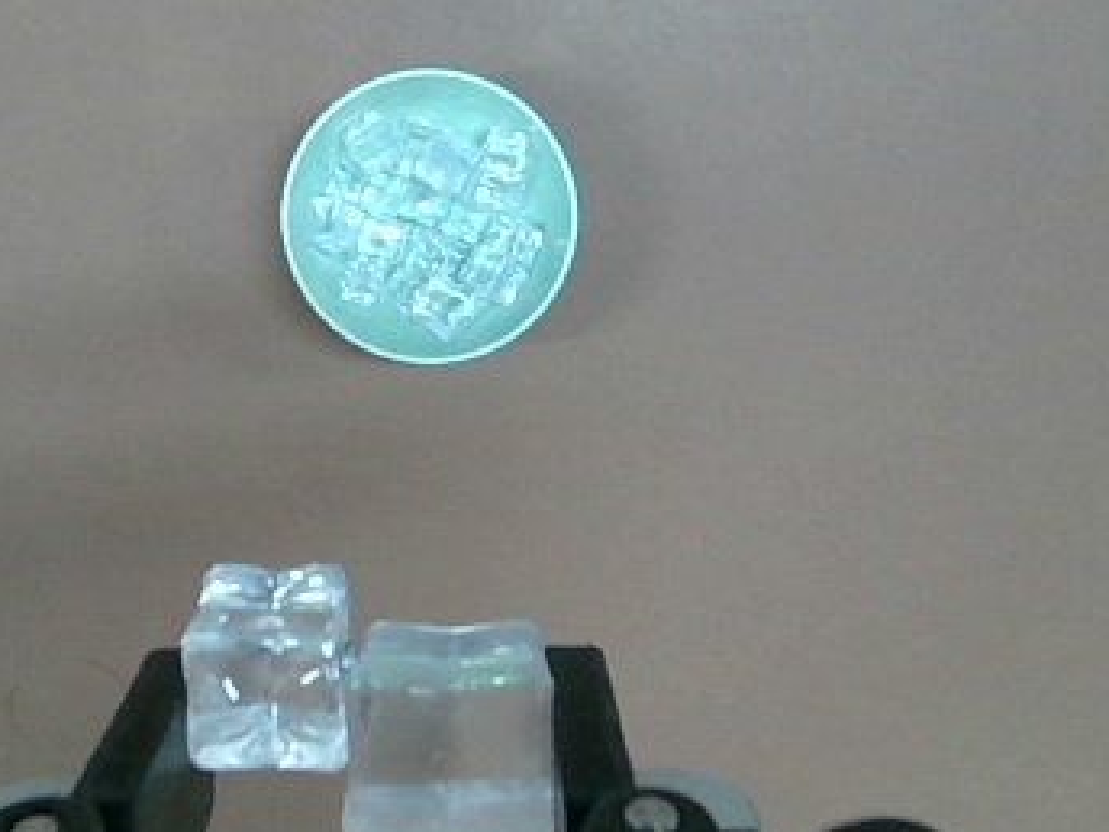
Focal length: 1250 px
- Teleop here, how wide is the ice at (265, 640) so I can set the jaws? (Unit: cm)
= 1.9
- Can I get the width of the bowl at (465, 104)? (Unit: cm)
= 13.5
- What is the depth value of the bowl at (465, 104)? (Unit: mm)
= 571
